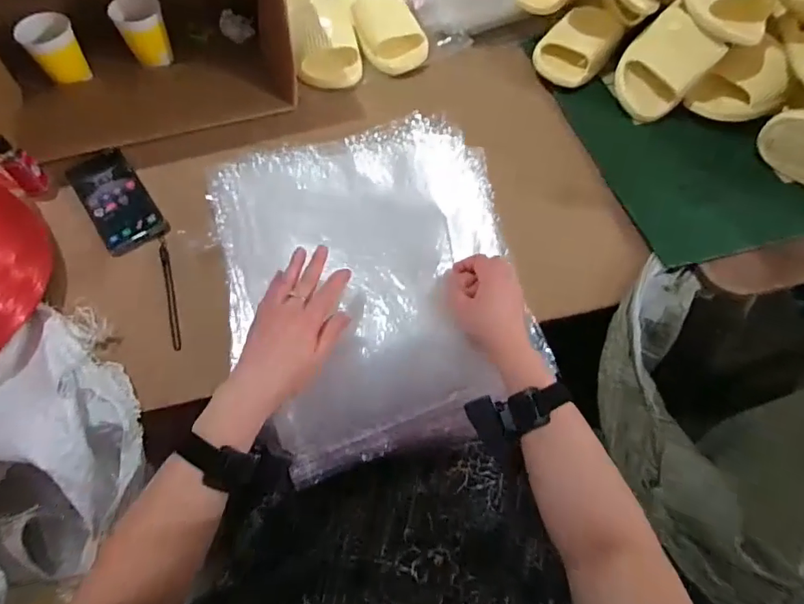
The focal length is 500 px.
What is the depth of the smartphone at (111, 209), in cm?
65.2
